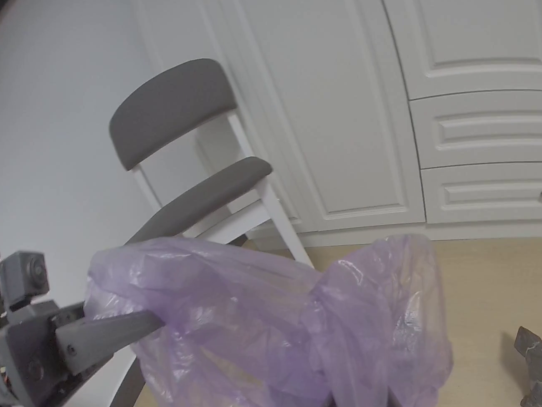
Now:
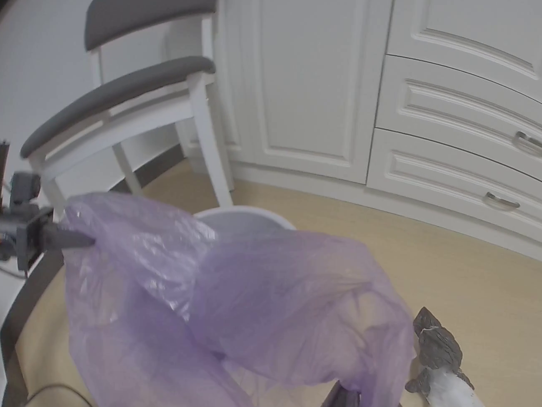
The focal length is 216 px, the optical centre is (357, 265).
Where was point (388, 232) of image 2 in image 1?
[461, 260]
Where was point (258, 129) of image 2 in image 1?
[313, 201]
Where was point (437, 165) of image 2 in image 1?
[487, 184]
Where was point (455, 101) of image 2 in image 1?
[484, 121]
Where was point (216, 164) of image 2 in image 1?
[300, 251]
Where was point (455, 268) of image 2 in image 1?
[534, 275]
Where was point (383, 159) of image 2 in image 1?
[436, 195]
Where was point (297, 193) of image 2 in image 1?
[363, 246]
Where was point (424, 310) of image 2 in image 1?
[521, 329]
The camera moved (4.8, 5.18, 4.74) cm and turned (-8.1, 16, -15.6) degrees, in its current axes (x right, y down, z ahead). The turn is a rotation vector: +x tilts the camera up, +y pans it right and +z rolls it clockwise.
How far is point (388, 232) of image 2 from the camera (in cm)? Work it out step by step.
In image 1: (461, 260)
Lens distortion: too large to triangulate
Depth ≈ 64.0 cm
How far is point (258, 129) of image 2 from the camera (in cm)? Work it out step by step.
In image 1: (313, 201)
Lens distortion: too large to triangulate
Depth ≈ 57.5 cm
